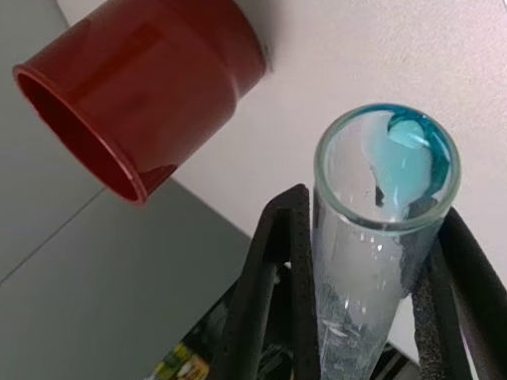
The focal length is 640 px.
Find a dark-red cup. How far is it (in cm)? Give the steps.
Location: (134, 85)
Edges: (93, 10), (207, 139)
Span in the image = sqrt((207 - 93)^2 + (139 - 10)^2) = 172 px
Real span ≈ 7.5 cm
Distance = focal length * real span / span in the image = 640 * 7.5 / 172 = 27.9 cm
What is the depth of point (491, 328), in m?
0.096
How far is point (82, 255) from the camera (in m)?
0.664
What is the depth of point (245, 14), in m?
0.297
